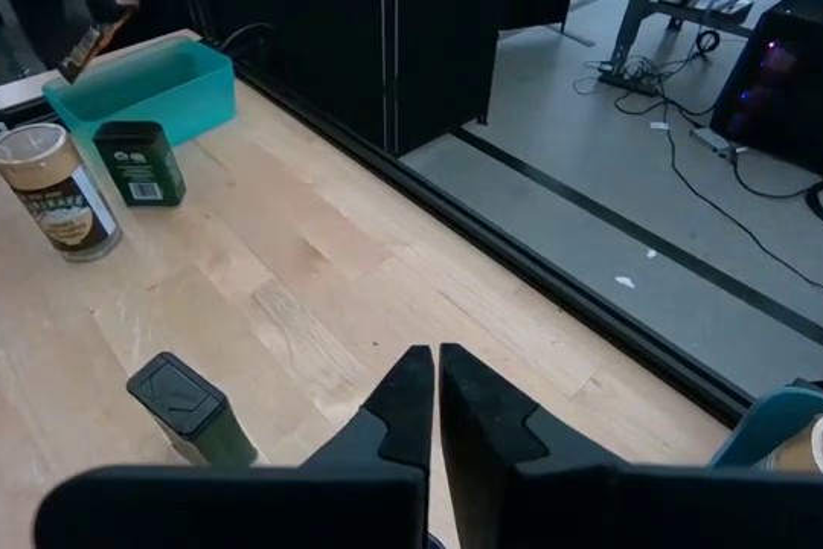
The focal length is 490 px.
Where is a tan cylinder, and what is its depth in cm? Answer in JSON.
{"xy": [35, 157], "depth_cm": 37.6}
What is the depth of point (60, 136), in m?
0.393
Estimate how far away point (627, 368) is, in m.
0.369
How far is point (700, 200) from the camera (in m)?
1.752
